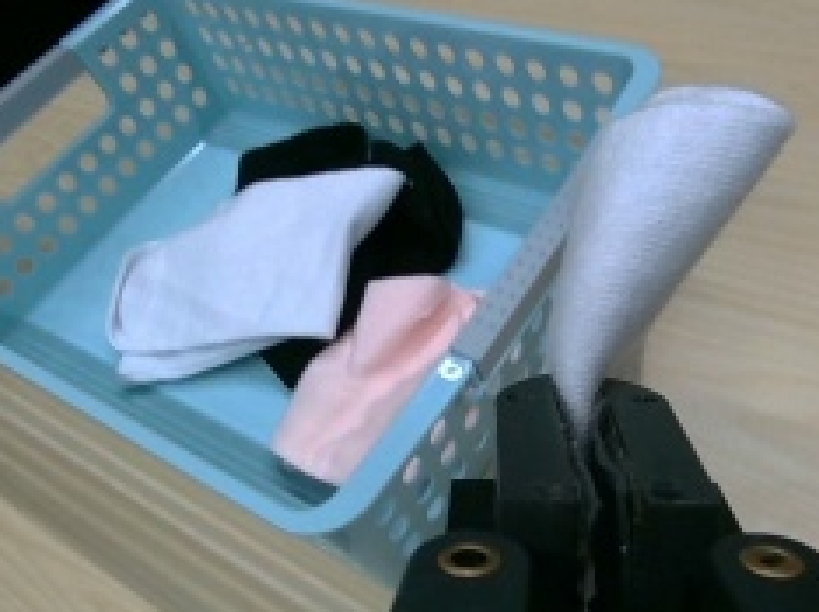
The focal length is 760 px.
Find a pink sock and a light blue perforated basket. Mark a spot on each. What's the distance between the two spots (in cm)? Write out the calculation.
Pink sock: pixel (369, 375), depth ~ 30.3 cm
Light blue perforated basket: pixel (1, 113), depth ~ 35.2 cm
Offset in the image plane ~ 21.9 cm
Depth offset = 35.2 - 30.3 = 4.9 cm
Total distance = sqrt(offset in the image plane**2 + depth offset**2) = sqrt(21.9**2 + 4.9**2) = 22.4 cm
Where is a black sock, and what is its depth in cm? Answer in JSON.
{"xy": [414, 211], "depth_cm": 33.8}
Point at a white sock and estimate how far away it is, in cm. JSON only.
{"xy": [239, 271], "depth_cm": 33.1}
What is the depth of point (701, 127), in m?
0.092
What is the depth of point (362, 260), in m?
0.327
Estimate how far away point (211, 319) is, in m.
0.329
